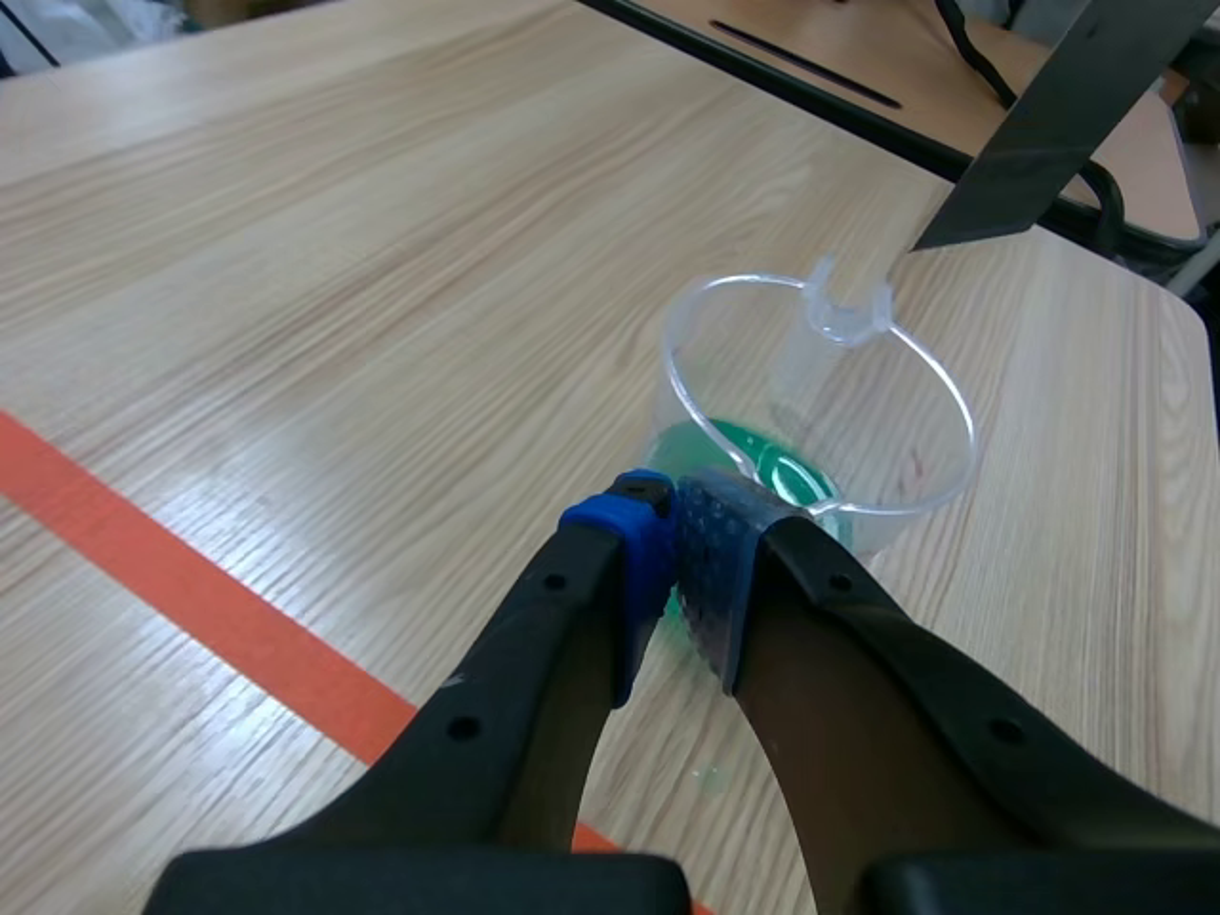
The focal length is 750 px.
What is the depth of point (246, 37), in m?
0.425
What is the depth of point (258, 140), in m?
0.364
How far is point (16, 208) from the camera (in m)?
0.294
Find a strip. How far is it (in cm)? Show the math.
Location: (155, 563)
Edges: (168, 617), (208, 561)
Size in pixels = sqrt((208 - 168)^2 + (617 - 561)^2) = 69 px
Real size: about 1.9 cm
Distance = focal length * real size / size in pixels = 750 * 1.9 / 69 = 20.7 cm
